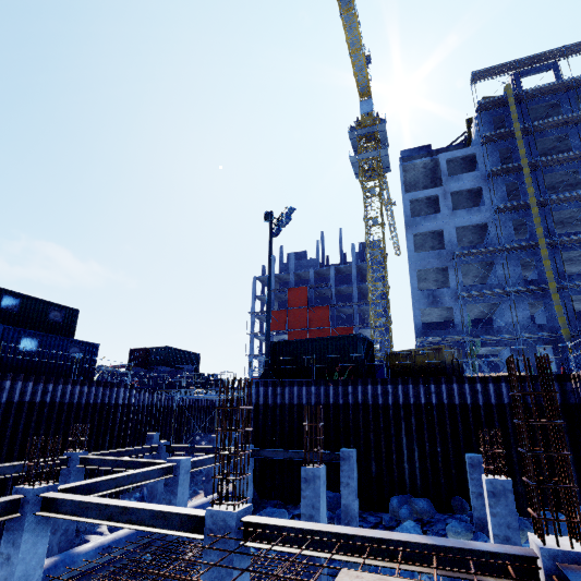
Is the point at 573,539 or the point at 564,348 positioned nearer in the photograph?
the point at 573,539

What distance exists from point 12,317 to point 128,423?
931 centimetres

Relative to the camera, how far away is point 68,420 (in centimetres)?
1841

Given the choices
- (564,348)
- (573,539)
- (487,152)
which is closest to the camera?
(573,539)

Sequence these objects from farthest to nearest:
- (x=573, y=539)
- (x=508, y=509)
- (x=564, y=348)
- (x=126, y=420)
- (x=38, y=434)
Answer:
(x=564, y=348)
(x=126, y=420)
(x=38, y=434)
(x=508, y=509)
(x=573, y=539)

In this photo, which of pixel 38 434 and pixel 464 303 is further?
pixel 464 303

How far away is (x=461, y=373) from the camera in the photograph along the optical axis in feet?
59.1

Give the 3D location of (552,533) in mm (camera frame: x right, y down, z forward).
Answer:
(8611, 7994, 10942)

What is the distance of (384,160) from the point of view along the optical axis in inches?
2113

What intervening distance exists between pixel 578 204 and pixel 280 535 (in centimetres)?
3807

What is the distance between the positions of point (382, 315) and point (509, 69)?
125 feet

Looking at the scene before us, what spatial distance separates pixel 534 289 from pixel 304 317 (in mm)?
37008

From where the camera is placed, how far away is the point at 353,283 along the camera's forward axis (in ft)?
203

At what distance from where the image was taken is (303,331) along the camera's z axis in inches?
2377

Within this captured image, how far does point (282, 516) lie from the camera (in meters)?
15.4

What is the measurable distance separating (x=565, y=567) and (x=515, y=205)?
3441cm

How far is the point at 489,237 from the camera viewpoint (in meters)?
35.0

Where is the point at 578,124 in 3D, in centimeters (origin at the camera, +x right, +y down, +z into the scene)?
(2715, -1552, 3287)

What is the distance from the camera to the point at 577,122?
1288 inches

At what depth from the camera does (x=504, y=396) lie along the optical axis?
15.2 m

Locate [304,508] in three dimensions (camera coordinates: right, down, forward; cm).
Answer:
(44, 642, 998)

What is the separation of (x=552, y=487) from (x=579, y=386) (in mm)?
12227

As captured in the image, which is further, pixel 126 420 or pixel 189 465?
pixel 126 420
